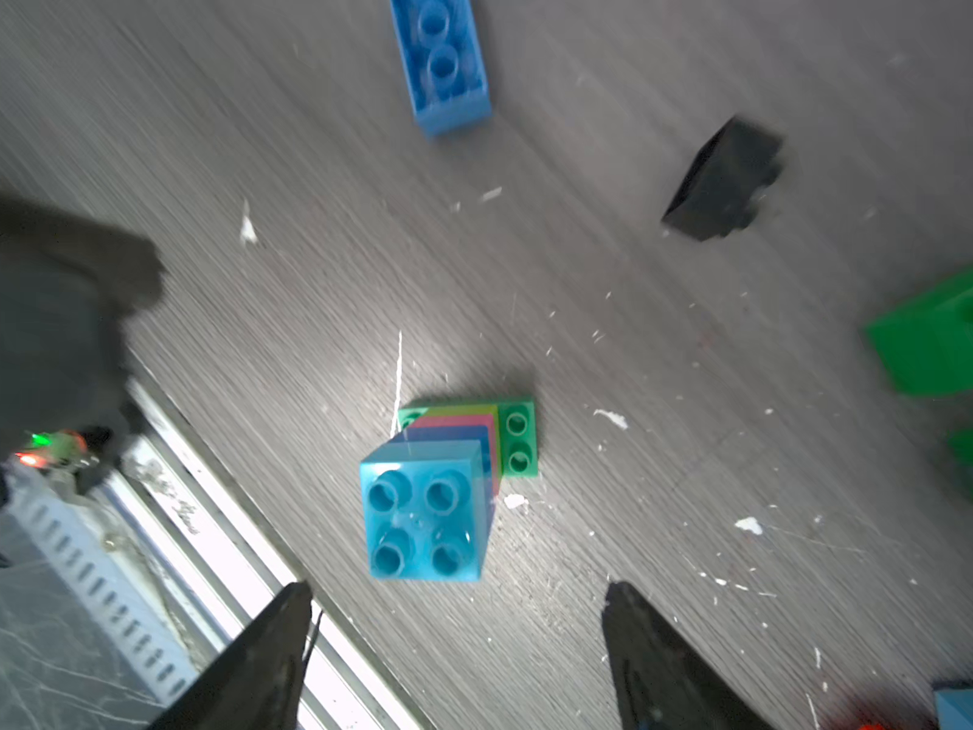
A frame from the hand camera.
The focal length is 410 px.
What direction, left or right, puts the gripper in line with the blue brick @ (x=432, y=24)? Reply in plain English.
With respect to the fingers, the blue brick @ (x=432, y=24) is located on the left.
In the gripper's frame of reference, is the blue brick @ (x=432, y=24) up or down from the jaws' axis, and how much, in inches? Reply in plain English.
In the gripper frame, the vertical correction needed to align with the blue brick @ (x=432, y=24) is 5.1 inches up.
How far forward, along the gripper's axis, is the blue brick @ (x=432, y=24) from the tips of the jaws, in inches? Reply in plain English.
The gripper's remaining advance to be level with the blue brick @ (x=432, y=24) is 5.6 inches.
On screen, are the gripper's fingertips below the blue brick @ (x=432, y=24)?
Yes.
